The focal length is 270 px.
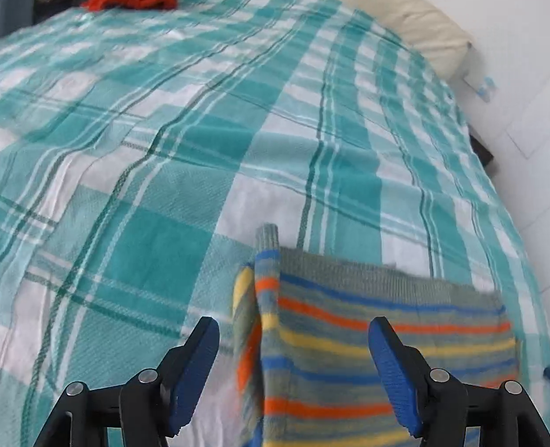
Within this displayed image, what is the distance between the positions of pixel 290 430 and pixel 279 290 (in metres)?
0.105

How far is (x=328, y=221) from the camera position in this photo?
27.5cm

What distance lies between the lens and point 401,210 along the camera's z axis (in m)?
0.327

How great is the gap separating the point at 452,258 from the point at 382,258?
14.1cm

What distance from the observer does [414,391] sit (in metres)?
0.059

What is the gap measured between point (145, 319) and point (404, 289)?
0.796ft

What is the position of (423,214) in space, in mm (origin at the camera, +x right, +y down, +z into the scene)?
(210, -16, 342)

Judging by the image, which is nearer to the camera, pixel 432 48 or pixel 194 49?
pixel 194 49

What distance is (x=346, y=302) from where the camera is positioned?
8.67 inches

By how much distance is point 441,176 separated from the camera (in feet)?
1.580

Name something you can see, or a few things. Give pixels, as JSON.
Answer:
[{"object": "striped sweater", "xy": [376, 380]}]

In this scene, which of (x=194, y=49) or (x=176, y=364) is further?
(x=194, y=49)

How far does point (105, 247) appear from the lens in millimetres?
179

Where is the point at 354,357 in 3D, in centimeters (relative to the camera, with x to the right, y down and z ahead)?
(6.3, 10.6, 19.0)

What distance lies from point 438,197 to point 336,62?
2.091 feet

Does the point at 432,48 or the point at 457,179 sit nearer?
the point at 457,179

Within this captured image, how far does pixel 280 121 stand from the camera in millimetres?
355

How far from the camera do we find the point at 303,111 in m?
0.418
